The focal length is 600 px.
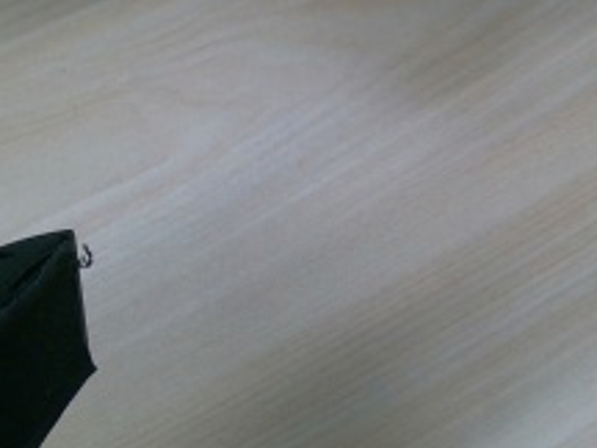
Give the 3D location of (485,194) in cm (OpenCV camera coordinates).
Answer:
(5.5, -0.9, 17.5)

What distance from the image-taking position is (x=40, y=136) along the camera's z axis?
7.31 inches

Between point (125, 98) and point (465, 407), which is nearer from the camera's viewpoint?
point (465, 407)

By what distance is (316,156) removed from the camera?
181mm

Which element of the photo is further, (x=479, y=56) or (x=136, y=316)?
(x=479, y=56)

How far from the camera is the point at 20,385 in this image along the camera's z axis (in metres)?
0.076

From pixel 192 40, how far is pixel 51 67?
0.045 metres

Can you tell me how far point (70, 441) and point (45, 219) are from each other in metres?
0.063

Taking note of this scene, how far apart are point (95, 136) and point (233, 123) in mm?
42

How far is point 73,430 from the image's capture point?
0.158m

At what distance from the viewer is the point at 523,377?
0.520 feet

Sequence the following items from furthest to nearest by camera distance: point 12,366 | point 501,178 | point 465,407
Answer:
1. point 501,178
2. point 465,407
3. point 12,366

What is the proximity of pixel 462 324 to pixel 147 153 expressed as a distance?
10.5cm

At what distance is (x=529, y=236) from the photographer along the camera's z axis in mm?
171

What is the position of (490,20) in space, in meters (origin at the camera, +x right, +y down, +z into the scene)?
(0.063, -0.067, 0.194)

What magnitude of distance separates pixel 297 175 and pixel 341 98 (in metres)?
0.029

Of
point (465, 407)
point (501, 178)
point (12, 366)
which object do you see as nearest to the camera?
point (12, 366)

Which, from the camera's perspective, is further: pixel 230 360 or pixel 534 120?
pixel 534 120

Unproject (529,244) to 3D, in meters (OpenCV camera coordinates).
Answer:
(0.067, 0.006, 0.170)

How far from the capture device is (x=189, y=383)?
0.161 metres

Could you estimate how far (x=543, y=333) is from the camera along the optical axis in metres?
0.162

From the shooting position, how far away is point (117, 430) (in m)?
0.158

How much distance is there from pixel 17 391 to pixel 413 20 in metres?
0.165
